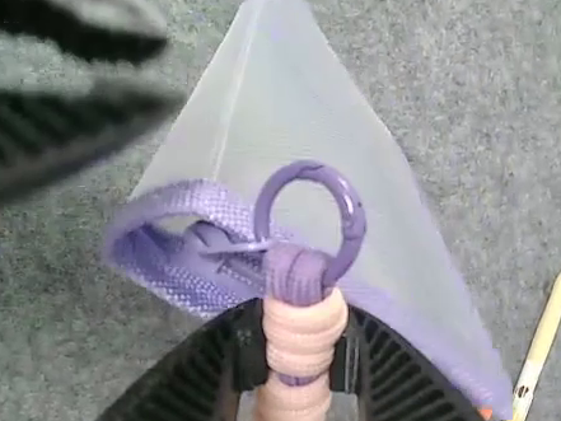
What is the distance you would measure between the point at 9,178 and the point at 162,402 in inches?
1.78

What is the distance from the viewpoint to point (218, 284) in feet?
0.536

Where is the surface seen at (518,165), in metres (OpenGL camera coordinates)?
(0.152, 0.029, -0.356)

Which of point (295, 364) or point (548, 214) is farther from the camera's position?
point (548, 214)

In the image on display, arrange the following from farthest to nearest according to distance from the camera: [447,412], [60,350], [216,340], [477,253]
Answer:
[477,253]
[60,350]
[216,340]
[447,412]

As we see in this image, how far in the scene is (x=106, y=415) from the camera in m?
0.092

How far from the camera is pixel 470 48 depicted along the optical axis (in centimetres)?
35.6

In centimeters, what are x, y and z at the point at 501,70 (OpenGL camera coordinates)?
(14.2, 9.0, -35.9)

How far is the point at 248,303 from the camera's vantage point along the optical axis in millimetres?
127

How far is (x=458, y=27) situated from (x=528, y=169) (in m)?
0.101

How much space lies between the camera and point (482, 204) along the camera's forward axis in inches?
13.71

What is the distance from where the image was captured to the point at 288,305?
114mm

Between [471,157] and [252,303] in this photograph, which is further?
[471,157]

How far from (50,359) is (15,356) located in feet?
0.050

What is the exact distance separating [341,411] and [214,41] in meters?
0.217

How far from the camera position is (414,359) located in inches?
4.32

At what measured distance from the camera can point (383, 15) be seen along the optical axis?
34.5 cm

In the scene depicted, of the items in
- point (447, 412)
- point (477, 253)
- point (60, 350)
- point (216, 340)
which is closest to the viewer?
point (447, 412)

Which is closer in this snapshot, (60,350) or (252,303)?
(252,303)

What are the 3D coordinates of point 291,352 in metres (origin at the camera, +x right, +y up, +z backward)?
(0.002, -0.028, -0.112)

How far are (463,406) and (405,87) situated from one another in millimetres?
275

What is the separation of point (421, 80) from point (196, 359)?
0.922ft

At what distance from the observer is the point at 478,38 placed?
14.08 inches
